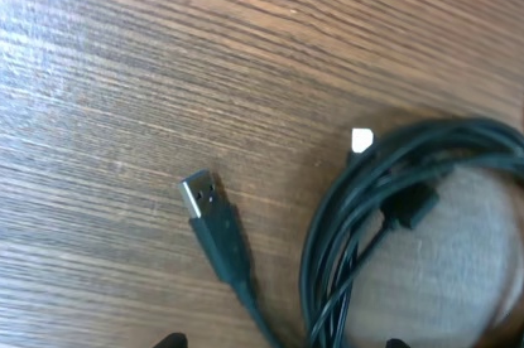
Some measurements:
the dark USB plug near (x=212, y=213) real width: 1.5 centimeters.
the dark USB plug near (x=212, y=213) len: 4.1 centimeters.
